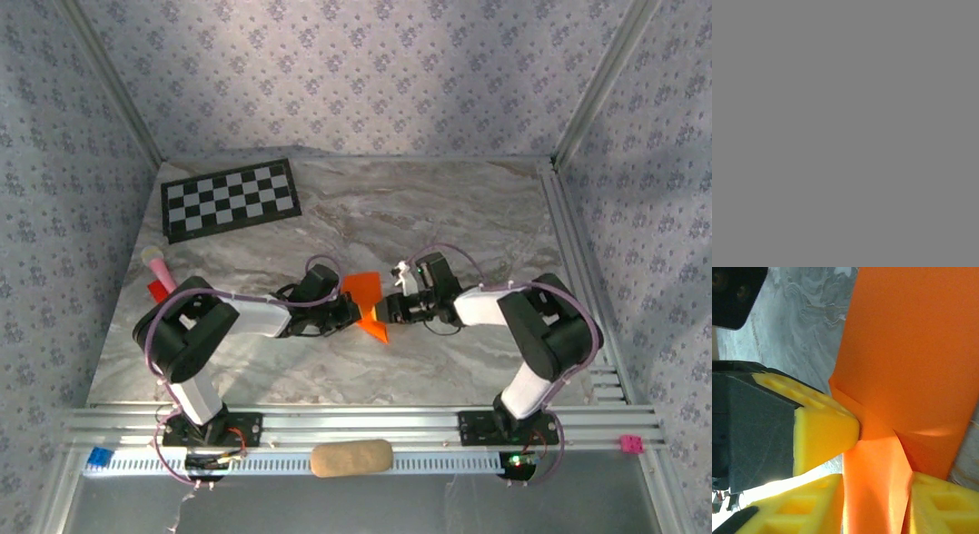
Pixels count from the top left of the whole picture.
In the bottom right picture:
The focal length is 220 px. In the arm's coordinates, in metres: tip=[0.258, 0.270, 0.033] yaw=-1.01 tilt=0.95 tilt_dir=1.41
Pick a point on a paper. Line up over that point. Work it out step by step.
Paper: pixel (926, 350)
Going straight down, the gripper lands at: (896, 477)
Error right in the image ≈ 0.020 m
Error up in the image ≈ 0.057 m
Image right, in the arm's axes = (cos(yaw), sin(yaw)) = (cos(-1.01), sin(-1.01)) = (0.532, -0.847)
Image up, in the arm's axes = (-sin(yaw), cos(yaw)) = (0.847, 0.532)
Move = error right × image right + error up × image up = 0.020 × (0.532, -0.847) + 0.057 × (0.847, 0.532) = (0.059, 0.013) m
New position = tip + move = (0.258, 0.270) + (0.059, 0.013) = (0.317, 0.283) m
Length of the move = √(0.059² + 0.013²) = 0.060 m
Lined up before moving (within 0.02 m)? 0.060 ≥ 0.02, so no
